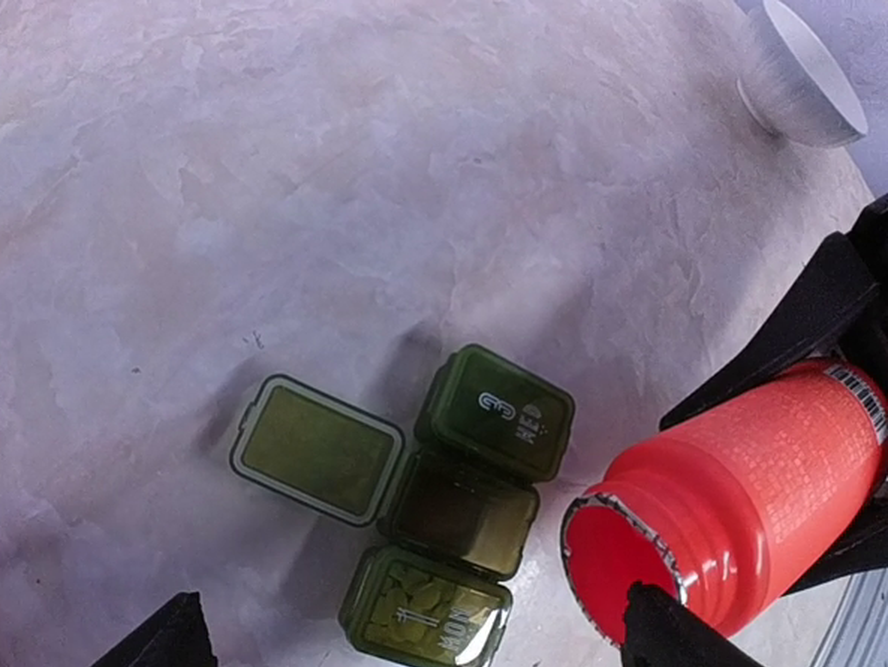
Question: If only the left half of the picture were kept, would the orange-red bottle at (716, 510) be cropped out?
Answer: yes

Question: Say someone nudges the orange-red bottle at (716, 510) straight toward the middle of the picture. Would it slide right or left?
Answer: left

